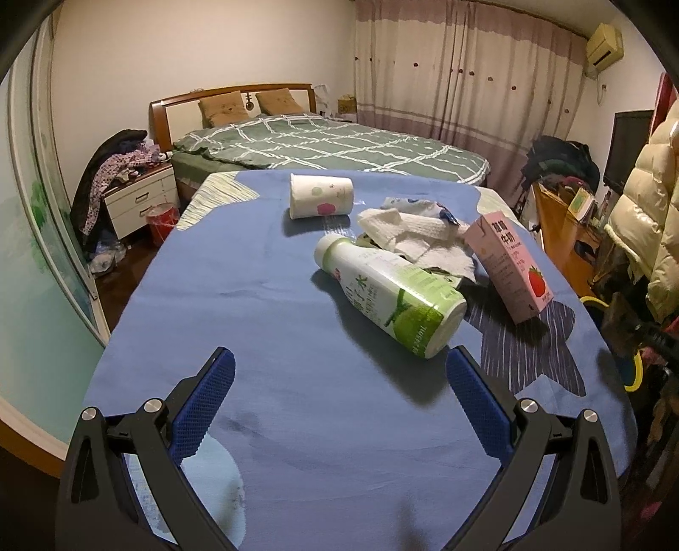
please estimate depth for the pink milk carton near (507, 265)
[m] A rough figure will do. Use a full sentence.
In this image, the depth of the pink milk carton near (507, 265) is roughly 0.22 metres.
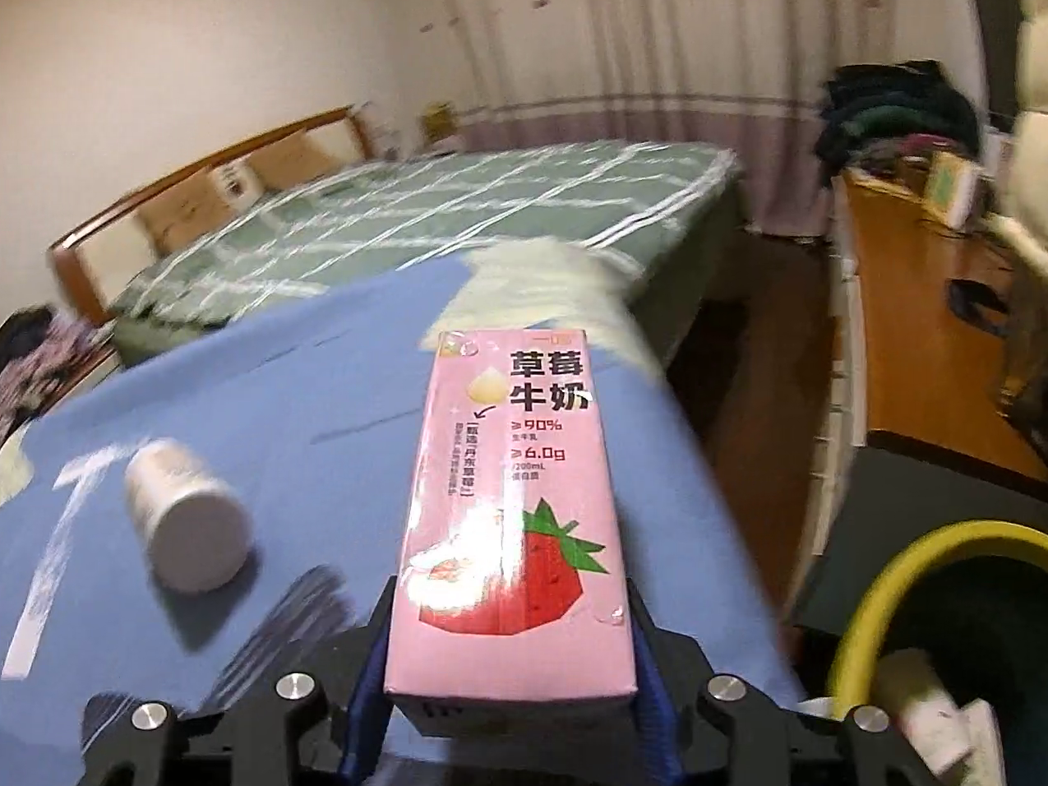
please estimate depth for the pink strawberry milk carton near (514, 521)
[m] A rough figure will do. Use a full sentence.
In this image, the depth of the pink strawberry milk carton near (514, 521) is roughly 0.11 metres.
